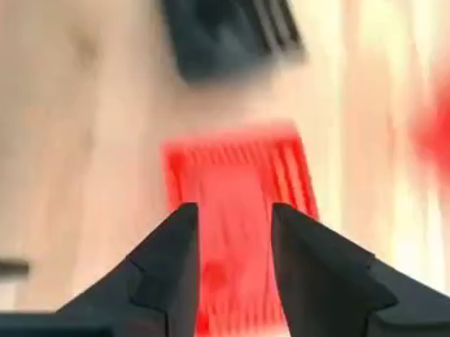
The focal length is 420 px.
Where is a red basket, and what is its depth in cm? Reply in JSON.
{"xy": [234, 224], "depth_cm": 37.2}
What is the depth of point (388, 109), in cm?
41.1
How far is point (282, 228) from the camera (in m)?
0.090
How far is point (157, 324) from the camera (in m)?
0.063
